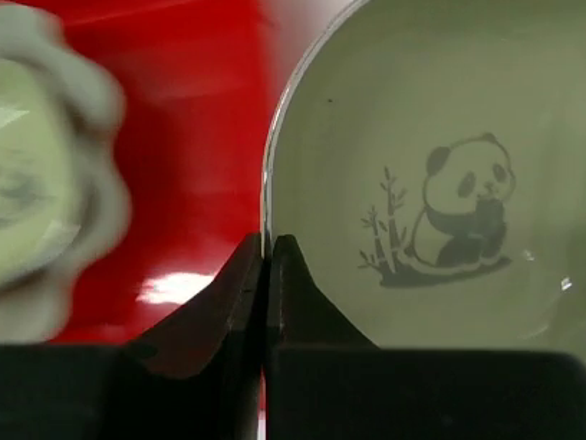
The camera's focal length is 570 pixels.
What distance is the olive green dish located at (496, 164) from the camera at?
201 mm

is the spot at (40, 210) further away than 200 mm from cam
Yep

I want to know how far the spot at (196, 110) is from the spot at (40, 210).
125 mm

